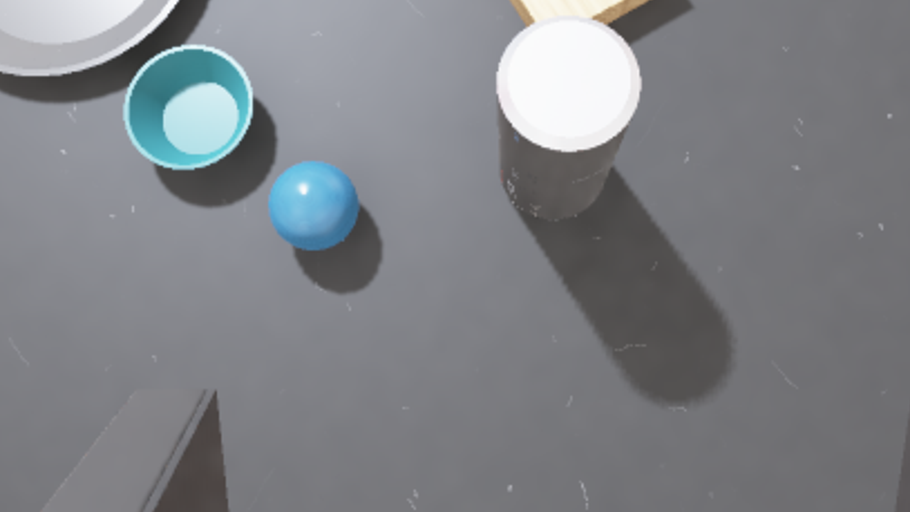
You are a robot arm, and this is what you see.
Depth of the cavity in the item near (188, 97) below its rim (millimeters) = 19mm
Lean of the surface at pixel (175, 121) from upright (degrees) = 88°
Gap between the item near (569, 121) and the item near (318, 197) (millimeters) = 70mm
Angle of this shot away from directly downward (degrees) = 10°
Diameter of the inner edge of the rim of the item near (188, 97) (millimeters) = 60mm
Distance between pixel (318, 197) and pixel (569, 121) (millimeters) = 143mm
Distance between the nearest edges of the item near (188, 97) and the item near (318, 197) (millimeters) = 28mm
